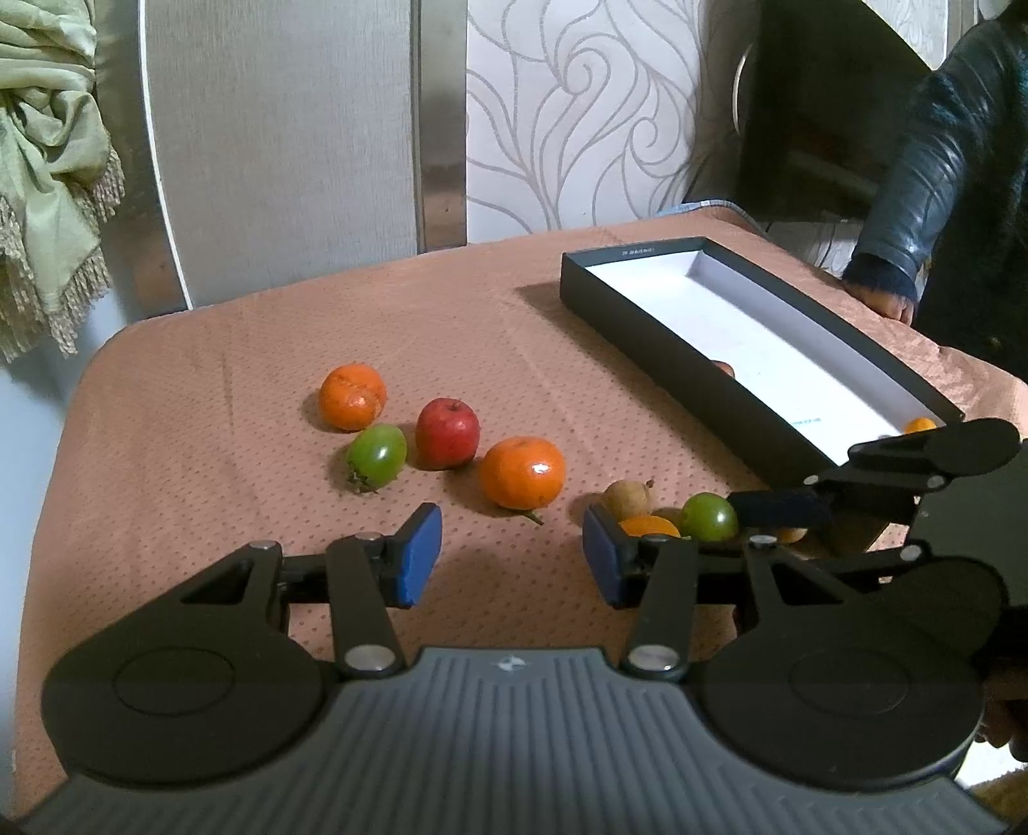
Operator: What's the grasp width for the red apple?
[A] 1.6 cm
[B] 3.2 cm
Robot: [B]
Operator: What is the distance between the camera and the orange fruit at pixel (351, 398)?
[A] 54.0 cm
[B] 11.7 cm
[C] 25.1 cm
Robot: [C]
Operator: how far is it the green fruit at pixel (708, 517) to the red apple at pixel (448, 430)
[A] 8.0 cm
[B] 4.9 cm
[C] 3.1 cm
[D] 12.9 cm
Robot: [D]
